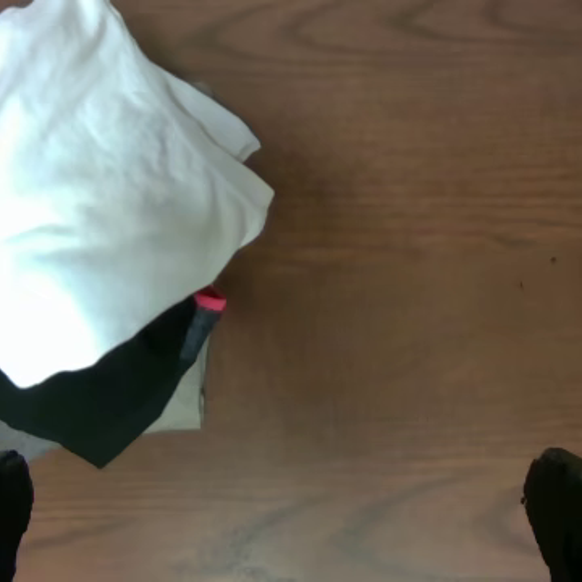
<question>From the jaws, how far left or right is the black garment near (x=92, y=406) (centimeters)? Return JSON. Use signs: + is right.</question>
<answer>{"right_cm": -11.4}</answer>
<question>From the wrist cam's point of view, where is the white cloth near (x=28, y=172) relative to the gripper's aim, horizontally and vertically (centimeters)? Return JSON. Count right and up as positive.</question>
<answer>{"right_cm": -13.7, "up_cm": 0.6}</answer>
<question>How far does the arm still need to advance before the fingertips are even with the white cloth near (x=28, y=172) (centimeters)? Return JSON.</question>
<answer>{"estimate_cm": 21.1}</answer>
<question>Estimate the distance from the camera to the black garment near (x=92, y=406). In centimeters, please. Return JSON.</question>
<answer>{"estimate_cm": 31.6}</answer>
